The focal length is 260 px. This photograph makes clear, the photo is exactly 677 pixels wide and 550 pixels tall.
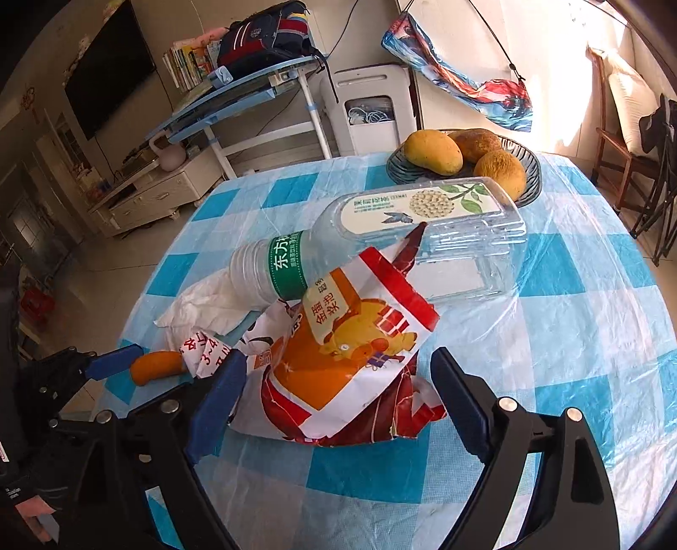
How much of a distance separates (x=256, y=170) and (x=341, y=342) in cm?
163.1

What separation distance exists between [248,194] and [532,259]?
298 millimetres

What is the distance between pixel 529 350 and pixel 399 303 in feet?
0.297

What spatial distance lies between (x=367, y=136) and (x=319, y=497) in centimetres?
117.0

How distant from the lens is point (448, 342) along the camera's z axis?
12.8cm

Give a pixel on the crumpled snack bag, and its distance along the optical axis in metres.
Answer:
(351,363), 0.093 metres

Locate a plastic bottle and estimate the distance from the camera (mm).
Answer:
(381, 237), 111 mm

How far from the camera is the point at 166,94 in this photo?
1031 mm

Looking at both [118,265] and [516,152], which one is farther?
[118,265]

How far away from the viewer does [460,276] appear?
12.1 centimetres

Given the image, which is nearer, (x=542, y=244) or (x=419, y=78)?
(x=542, y=244)

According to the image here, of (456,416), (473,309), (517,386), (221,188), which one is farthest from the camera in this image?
(221,188)

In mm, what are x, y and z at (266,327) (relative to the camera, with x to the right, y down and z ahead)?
(-41, 25, 143)

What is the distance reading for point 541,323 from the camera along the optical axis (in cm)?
11.5

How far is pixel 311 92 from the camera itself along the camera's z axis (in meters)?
0.922

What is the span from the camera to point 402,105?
83.9 centimetres

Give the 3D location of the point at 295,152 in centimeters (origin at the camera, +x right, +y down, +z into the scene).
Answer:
(-24.6, -75.4, 134.8)

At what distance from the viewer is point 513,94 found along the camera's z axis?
612 millimetres

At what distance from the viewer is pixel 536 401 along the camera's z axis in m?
0.092
